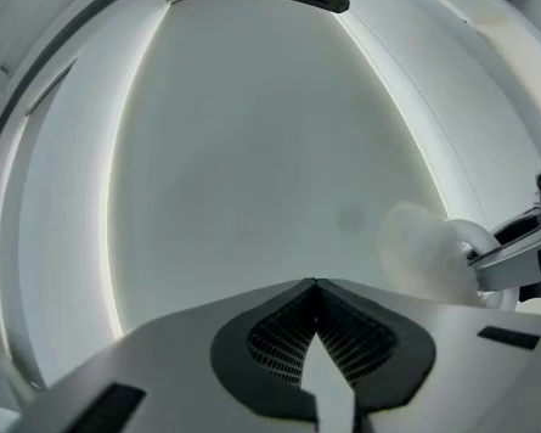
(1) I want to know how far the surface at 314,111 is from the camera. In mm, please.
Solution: It's roughly 338 mm from the lens.
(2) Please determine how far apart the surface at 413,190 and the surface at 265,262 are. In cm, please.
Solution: It comes to 30.8 cm.
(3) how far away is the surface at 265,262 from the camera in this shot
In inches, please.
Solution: That's 13.0 in.
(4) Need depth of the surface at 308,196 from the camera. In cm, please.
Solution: Maybe 32.2 cm.
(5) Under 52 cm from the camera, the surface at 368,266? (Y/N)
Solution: Y
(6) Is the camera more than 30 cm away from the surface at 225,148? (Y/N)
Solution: Y
